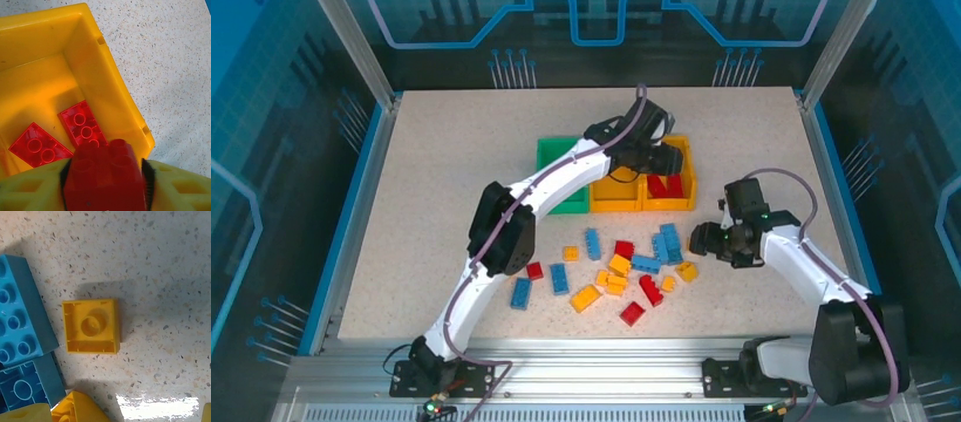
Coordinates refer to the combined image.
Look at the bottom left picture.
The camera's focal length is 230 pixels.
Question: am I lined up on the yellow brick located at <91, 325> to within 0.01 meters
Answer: No.

